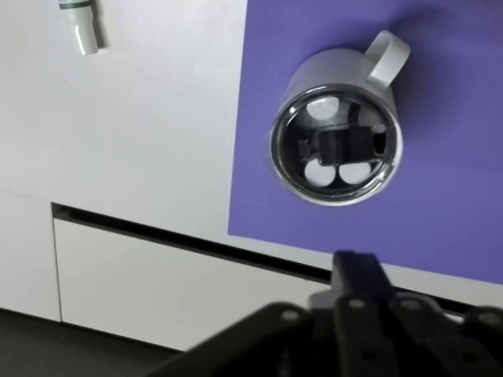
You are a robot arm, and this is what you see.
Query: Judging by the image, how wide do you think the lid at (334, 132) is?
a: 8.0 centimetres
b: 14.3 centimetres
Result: a
